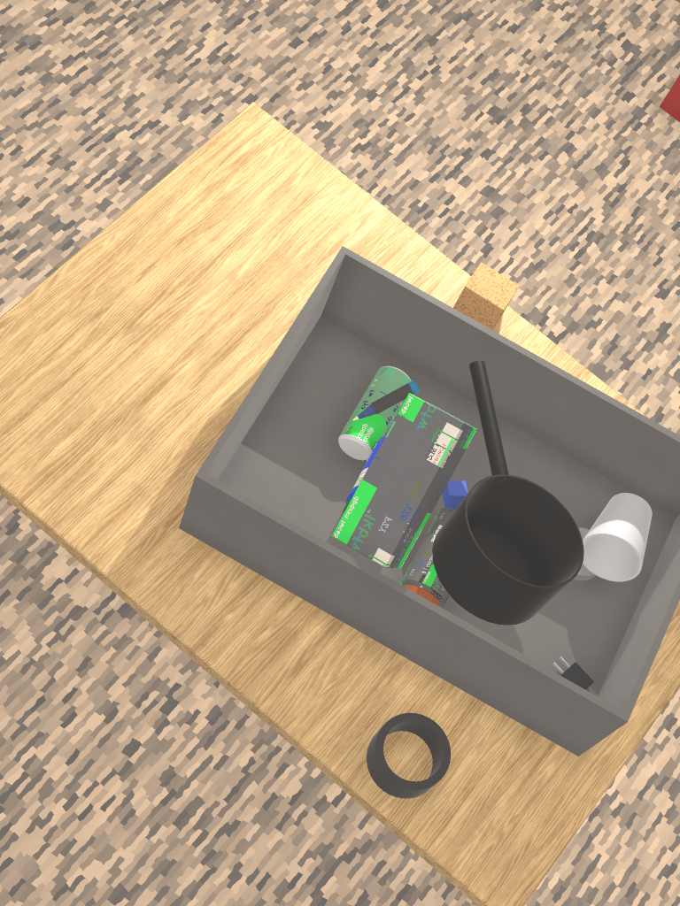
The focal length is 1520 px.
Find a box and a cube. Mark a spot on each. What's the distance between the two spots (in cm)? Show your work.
Box: at (486, 295), depth ~ 216.5 cm
Cube: at (454, 493), depth ~ 201.2 cm
Difference in the image plane ~ 28.2 cm
Depth difference = 216.5 - 201.2 = 15.3 cm
Straight-line distance = sqrt(difference in the image plane**2 + depth difference**2) = sqrt(28.2**2 + 15.3**2) = 32.1 cm
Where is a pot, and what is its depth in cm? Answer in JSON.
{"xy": [506, 535], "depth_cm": 202.2}
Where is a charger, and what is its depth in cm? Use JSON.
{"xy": [575, 674], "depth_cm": 200.6}
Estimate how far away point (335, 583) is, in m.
1.908
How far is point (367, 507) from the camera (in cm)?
187.5
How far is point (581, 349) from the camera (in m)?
3.172
